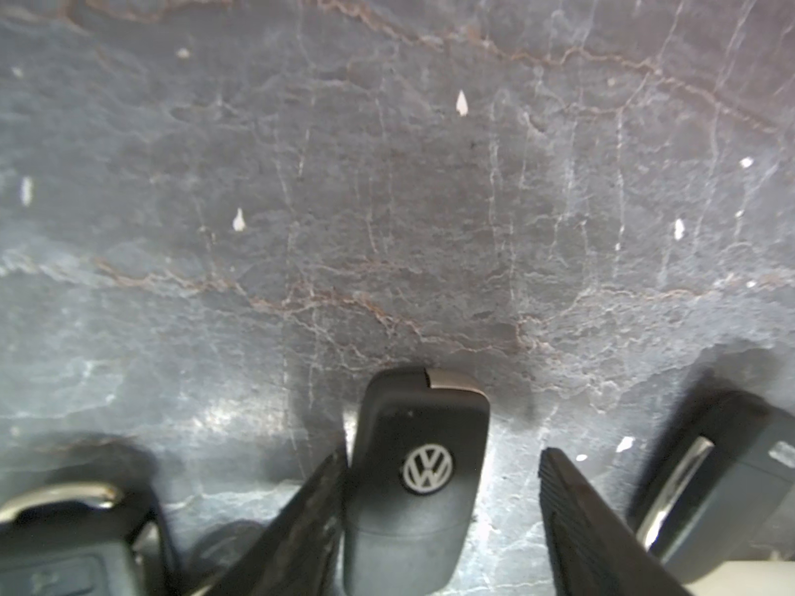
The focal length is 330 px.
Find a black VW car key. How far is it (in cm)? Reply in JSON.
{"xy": [422, 484], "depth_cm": 8.1}
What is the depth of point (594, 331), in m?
0.099
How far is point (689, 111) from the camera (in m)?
0.089
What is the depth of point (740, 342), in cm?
11.1
